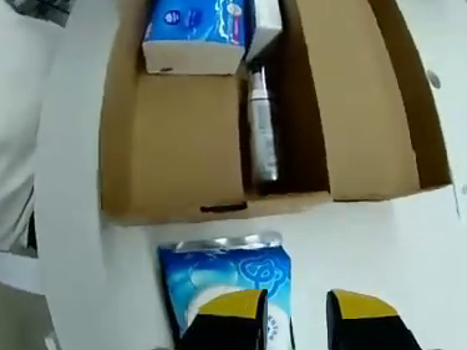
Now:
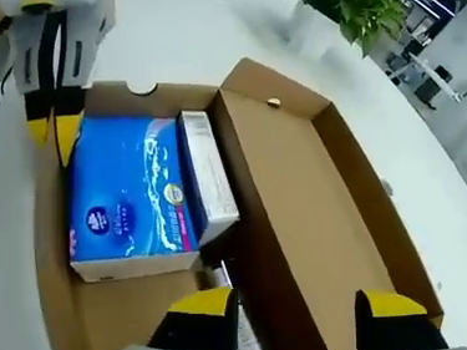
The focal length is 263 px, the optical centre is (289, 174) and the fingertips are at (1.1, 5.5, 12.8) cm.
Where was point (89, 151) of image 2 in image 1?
out of view
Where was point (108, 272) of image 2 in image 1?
[170, 60]
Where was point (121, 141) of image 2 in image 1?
out of view
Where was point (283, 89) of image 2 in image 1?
out of view
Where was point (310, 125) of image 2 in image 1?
out of view
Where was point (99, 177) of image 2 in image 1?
out of view
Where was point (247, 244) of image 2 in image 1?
[284, 59]
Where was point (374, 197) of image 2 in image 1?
[406, 54]
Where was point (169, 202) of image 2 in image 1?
[230, 13]
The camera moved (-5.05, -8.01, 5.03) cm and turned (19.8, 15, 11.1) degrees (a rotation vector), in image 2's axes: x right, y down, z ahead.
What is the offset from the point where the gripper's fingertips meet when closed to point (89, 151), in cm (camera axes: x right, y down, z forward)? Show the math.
Match in image 1: out of view, so can't triangulate
Depth ≈ 16.1 cm
Right of the camera ≈ -15.8 cm
Down from the camera ≈ -1.8 cm
Offset = (right, down, depth) − fingertips = (-15.8, -1.8, 16.1) − (1.1, 5.5, 12.8) = (-16.9, -7.3, 3.3) cm
Would closing now pinch that exact spot? no
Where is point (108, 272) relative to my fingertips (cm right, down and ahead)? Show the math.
Match in image 1: (170, 60)
Lens distortion: too large to triangulate
Depth ≈ 14.9 cm
Right of the camera ≈ -13.3 cm
Down from the camera ≈ 7.2 cm
Offset = (right, down, depth) − fingertips = (-13.3, 7.2, 14.9) − (1.1, 5.5, 12.8) = (-14.4, 1.7, 2.1) cm
Would closing now pinch that exact spot? no
